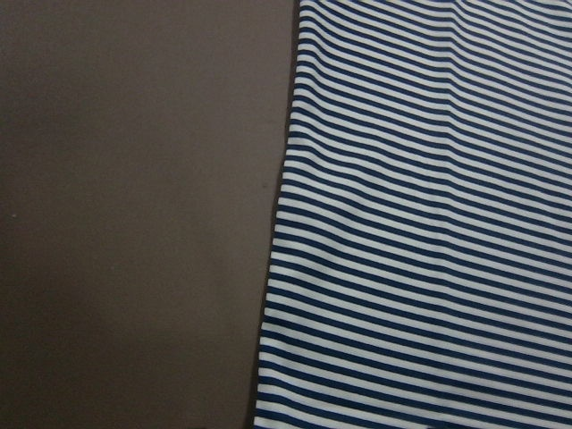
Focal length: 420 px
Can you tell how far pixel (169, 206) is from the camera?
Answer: 191 mm
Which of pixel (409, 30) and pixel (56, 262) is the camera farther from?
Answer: Pixel (409, 30)
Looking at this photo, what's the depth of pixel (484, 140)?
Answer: 244 mm
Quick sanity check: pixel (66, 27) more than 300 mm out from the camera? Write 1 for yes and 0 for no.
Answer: 0
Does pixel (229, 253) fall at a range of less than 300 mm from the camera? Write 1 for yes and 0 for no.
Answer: 1
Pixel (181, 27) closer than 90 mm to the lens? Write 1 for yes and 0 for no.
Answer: 0
